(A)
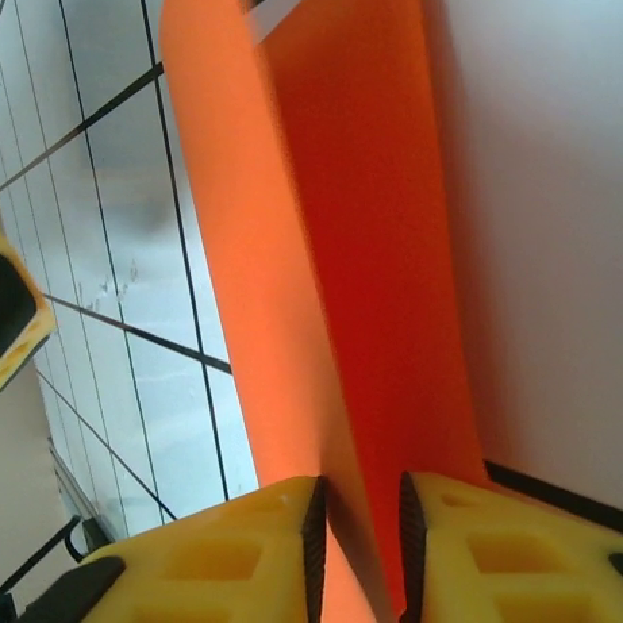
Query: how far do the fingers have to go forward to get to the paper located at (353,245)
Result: 2.2 cm
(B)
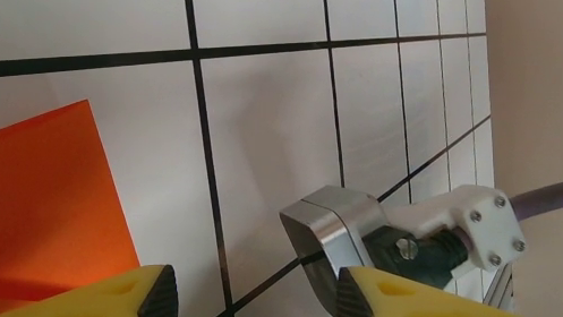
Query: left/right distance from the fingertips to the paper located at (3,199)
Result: 6.2 cm to the left
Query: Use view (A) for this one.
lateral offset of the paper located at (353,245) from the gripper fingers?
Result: 0.2 cm to the left
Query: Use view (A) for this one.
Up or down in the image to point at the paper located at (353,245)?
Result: Up
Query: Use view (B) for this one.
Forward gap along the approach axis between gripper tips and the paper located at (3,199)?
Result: 2.0 cm
